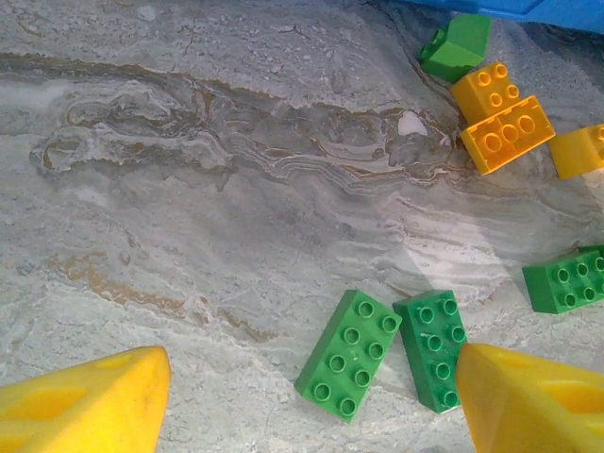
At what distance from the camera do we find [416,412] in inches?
8.77

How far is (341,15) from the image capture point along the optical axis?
25.1cm

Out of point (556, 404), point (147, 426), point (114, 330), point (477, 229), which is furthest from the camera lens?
point (477, 229)

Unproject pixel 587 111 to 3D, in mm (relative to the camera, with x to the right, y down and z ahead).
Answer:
(222, -91, 289)

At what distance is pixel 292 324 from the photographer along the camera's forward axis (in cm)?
21.4

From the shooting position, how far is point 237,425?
0.199 meters

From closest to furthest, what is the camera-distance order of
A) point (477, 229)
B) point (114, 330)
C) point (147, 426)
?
point (147, 426)
point (114, 330)
point (477, 229)

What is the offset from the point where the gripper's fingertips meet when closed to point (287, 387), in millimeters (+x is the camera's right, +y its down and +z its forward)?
(-12, 55, 115)

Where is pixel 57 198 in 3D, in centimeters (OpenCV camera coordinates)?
(-13.3, -1.5, 19.5)

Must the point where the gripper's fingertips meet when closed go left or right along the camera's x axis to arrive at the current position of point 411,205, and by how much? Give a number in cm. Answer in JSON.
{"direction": "right", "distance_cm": 6.8}

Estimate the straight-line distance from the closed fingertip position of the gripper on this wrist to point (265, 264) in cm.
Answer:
12.6

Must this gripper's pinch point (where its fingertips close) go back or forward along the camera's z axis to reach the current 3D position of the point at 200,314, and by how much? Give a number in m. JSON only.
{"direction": "forward", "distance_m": 0.110}

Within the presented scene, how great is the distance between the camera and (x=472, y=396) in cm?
8.5

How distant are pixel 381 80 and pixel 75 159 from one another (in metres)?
0.195

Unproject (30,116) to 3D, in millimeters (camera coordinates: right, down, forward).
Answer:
(-149, -60, 198)

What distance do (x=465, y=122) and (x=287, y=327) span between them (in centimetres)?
18.7

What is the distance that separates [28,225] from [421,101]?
24.9cm

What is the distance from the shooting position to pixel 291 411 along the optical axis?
0.677ft

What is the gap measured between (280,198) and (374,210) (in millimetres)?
60

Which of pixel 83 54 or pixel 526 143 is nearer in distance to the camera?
pixel 83 54

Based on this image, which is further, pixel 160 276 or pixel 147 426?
pixel 160 276

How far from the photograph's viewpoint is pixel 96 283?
0.193 m

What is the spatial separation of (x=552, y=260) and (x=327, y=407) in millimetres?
185

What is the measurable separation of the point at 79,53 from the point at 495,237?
0.931ft

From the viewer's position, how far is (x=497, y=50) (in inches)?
10.94

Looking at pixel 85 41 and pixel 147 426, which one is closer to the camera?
pixel 147 426

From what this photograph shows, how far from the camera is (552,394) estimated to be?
2.66 inches
